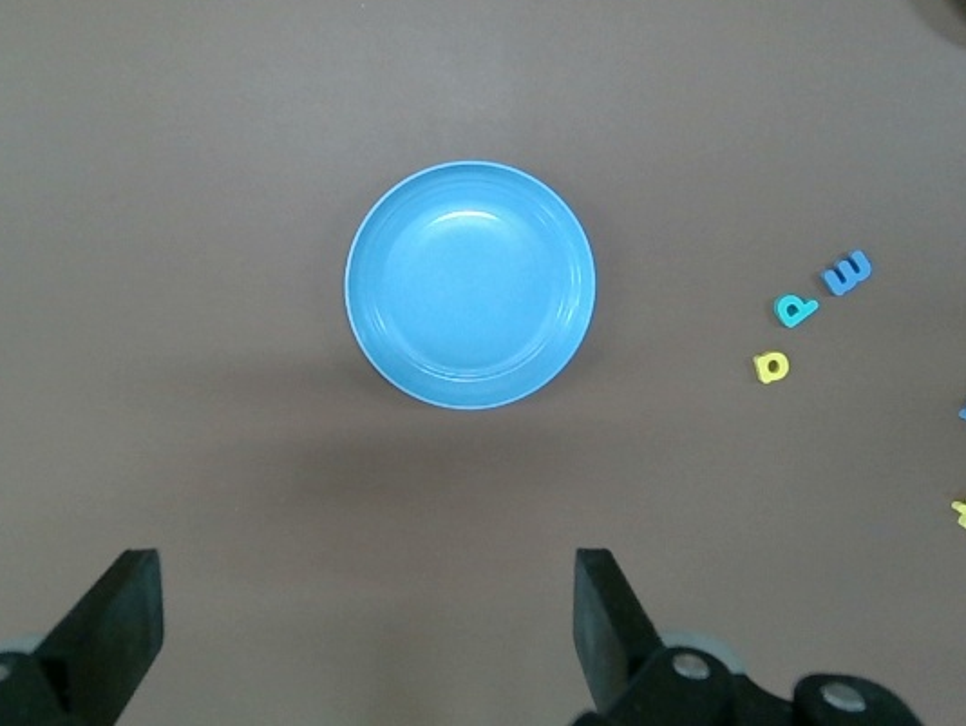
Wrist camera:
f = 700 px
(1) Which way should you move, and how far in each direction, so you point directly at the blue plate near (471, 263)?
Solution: 2.2 inches to the right, 2.2 inches up.
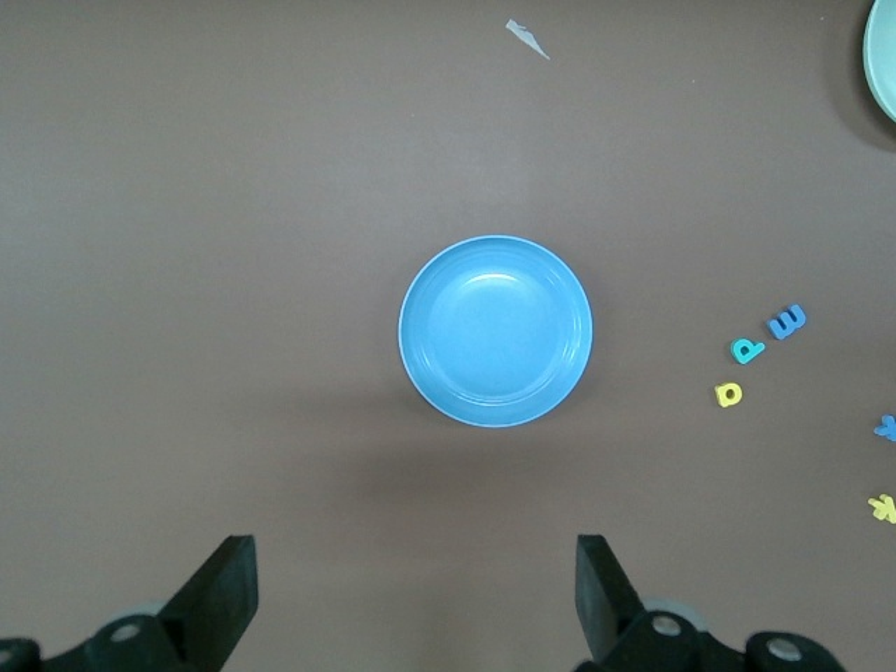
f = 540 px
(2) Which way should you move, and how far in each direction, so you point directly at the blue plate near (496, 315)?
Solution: 2.2 inches to the right, 2.1 inches up.
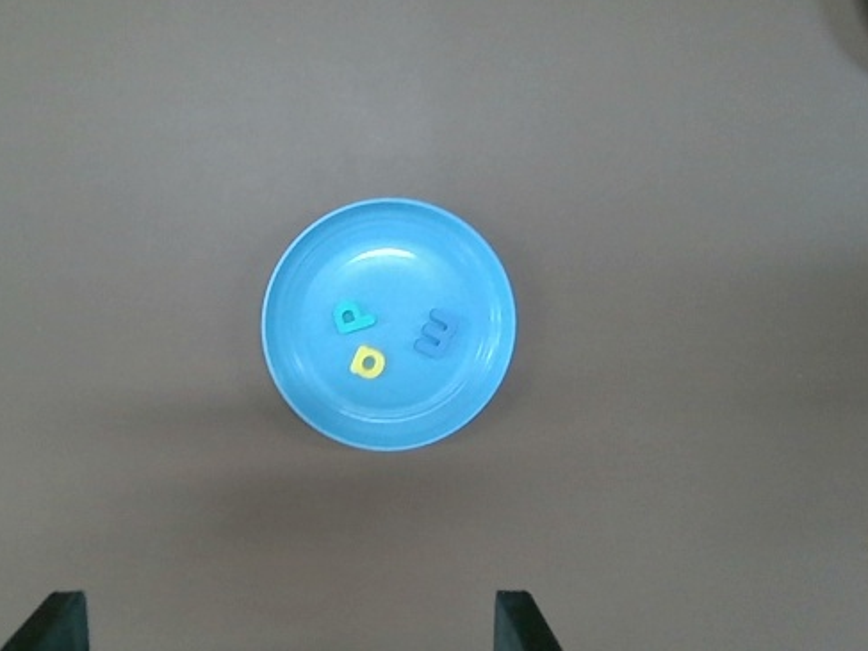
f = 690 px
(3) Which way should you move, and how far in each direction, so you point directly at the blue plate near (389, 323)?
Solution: 2.0 inches to the right, 1.8 inches up.
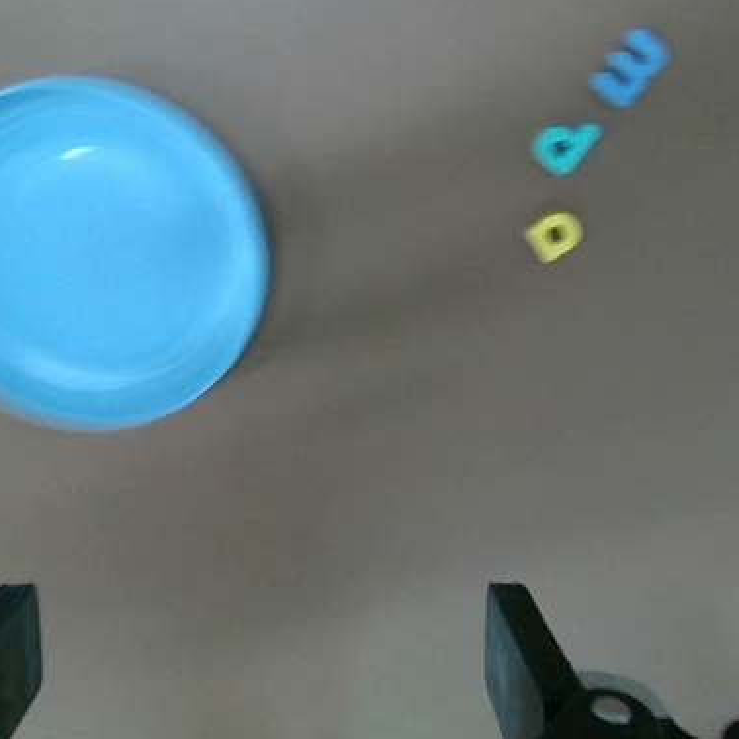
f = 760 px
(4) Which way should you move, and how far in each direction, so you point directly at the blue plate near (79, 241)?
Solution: 4.8 inches to the left, 3.1 inches up.
